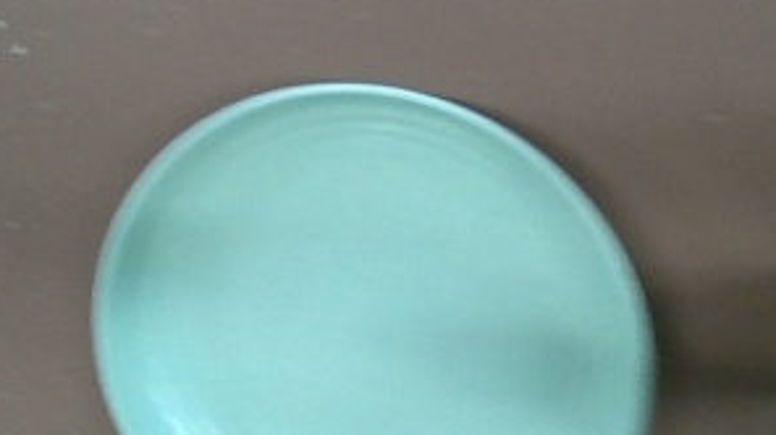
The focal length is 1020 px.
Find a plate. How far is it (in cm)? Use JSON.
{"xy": [373, 326], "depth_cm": 37.3}
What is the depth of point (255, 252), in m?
0.375
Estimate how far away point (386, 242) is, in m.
0.364
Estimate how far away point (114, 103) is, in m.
0.380
